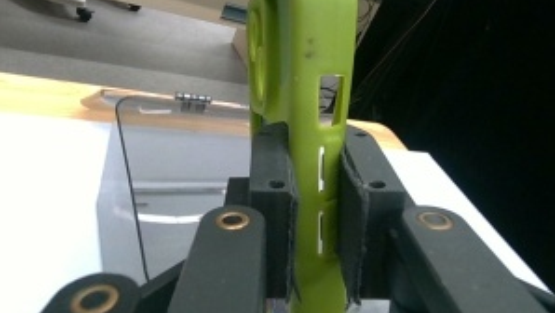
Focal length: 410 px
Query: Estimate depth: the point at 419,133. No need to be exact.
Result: 1.6 metres, roughly.
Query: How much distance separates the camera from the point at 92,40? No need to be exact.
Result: Somewhere near 1.7 metres.
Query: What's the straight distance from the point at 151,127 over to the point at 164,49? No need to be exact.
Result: I get 1.7 metres.
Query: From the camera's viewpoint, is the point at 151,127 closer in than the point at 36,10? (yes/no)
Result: yes
